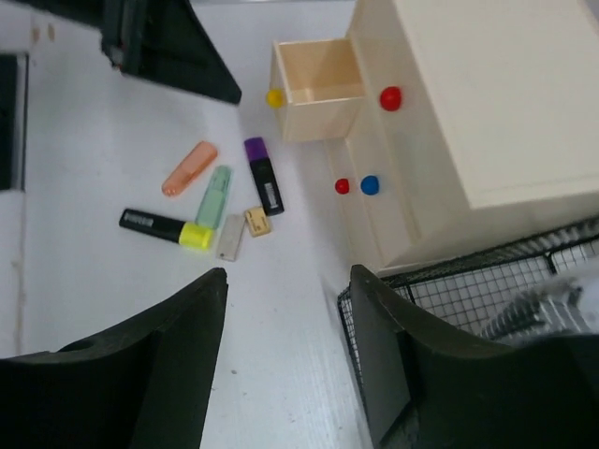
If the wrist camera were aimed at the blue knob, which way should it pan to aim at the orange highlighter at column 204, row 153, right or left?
left
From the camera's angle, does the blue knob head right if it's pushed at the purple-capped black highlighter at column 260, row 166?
no
